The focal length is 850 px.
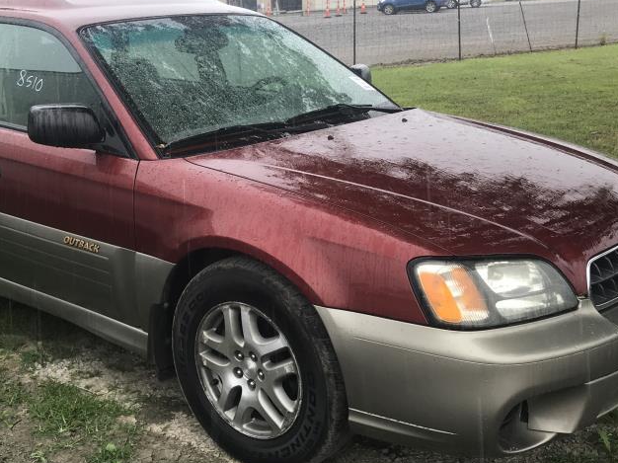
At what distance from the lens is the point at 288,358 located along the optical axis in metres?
3.01

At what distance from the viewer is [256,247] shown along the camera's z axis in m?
2.96

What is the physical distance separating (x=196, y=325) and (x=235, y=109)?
1.03m

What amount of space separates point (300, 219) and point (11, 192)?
164 cm

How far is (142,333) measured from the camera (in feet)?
11.4

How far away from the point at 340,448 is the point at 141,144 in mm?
1402

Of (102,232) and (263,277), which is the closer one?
(263,277)

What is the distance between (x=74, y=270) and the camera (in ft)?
12.0

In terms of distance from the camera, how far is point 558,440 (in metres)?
3.13

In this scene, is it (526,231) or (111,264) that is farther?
(111,264)

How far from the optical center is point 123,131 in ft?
11.3

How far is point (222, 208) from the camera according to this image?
10.1 feet

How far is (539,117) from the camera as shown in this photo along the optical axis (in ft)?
34.6

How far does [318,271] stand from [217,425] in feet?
2.79

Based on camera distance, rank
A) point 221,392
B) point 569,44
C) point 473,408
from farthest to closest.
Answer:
1. point 569,44
2. point 221,392
3. point 473,408

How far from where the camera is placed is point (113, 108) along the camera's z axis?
3482mm

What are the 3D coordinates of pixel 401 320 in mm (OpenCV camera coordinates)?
(284, 275, 2689)

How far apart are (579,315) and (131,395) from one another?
200 centimetres

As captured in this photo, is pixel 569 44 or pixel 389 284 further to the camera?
pixel 569 44

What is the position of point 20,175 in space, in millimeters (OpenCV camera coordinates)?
(-1311, -256, 3786)

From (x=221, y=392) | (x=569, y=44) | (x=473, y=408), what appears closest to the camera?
(x=473, y=408)

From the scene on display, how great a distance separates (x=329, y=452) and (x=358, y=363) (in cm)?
42

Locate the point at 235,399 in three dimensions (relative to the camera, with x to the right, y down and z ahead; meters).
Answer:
(-0.28, 0.63, 3.21)
